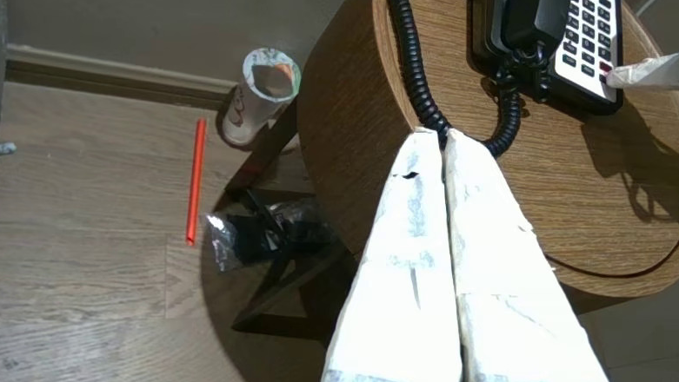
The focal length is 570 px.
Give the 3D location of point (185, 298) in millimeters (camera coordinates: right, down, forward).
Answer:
(-229, 161, 873)

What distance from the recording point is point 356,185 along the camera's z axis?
1.513ft

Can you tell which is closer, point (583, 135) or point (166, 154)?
point (583, 135)

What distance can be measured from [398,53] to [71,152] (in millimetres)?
657

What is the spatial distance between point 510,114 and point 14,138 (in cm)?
74.7

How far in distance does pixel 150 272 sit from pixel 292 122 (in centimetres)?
32.8

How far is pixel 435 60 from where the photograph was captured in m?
0.438

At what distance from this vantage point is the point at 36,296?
2.595ft

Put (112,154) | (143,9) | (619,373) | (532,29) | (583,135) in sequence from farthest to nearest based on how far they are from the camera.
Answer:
(619,373)
(112,154)
(143,9)
(583,135)
(532,29)

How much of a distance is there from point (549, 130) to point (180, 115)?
0.701 m

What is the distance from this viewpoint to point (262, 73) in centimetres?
90.3

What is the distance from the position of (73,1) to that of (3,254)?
0.354m

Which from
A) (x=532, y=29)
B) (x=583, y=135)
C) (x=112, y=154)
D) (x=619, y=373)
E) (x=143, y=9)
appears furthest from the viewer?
(x=619, y=373)

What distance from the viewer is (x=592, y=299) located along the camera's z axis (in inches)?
16.56

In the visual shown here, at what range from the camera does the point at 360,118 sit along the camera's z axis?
43.5 cm

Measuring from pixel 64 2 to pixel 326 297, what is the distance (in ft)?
1.925

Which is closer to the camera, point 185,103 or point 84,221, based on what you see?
point 84,221

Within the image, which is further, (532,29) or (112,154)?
(112,154)

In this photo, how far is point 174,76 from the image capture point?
0.953 metres

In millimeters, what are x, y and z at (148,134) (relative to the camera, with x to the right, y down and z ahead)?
(-314, -95, 958)

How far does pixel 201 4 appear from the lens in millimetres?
801

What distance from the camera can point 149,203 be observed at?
912mm

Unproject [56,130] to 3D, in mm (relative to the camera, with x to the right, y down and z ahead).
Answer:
(-432, -93, 896)
